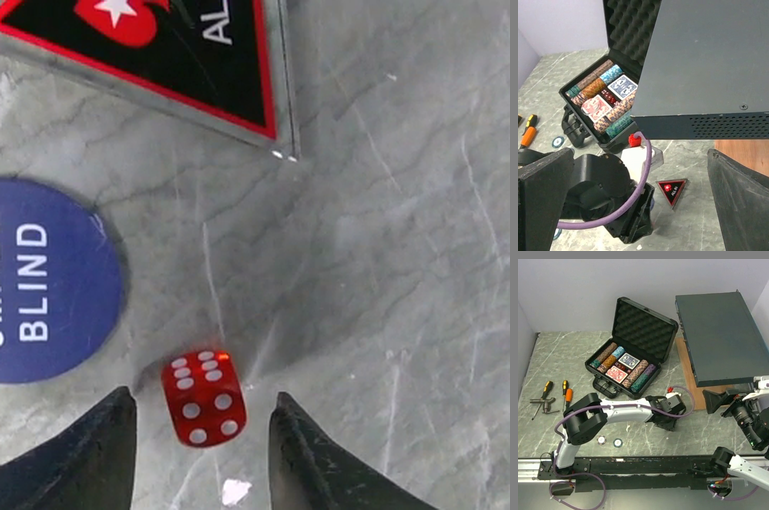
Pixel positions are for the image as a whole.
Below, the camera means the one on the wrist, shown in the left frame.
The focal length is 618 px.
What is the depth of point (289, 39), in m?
0.126
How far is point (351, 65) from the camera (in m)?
0.131
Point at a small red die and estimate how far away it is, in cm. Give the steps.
Position in the image: (205, 397)
Edges: (193, 352), (215, 445)
Apparent span = sqrt((215 - 193)^2 + (445 - 352)^2) = 96 px
Physical span ≈ 2.3 cm
Depth = focal length * physical span / apparent span = 618 * 2.3 / 96 = 14.8 cm
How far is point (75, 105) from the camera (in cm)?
12.3
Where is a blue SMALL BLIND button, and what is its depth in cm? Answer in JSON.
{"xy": [9, 281], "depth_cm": 13.3}
